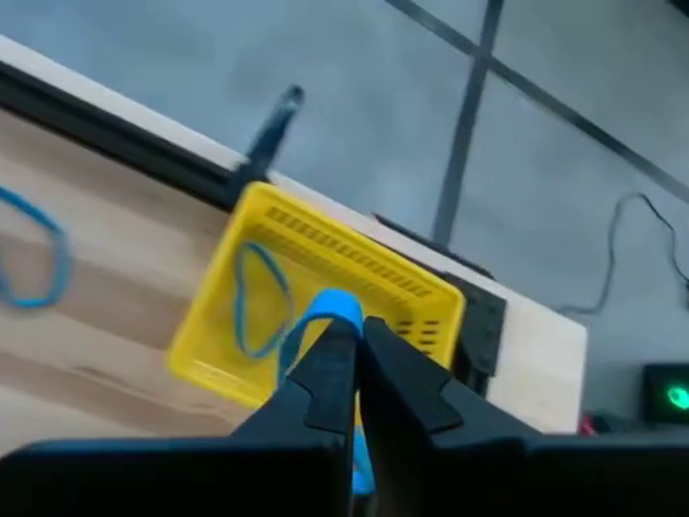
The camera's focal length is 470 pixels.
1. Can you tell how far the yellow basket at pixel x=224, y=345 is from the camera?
11.2 in
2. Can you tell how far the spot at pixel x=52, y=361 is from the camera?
9.6 in
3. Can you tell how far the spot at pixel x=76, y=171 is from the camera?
10.6 in
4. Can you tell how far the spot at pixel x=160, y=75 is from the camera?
47.8 in
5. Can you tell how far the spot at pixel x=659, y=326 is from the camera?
74.5 in
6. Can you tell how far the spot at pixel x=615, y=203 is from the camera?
77.0 in
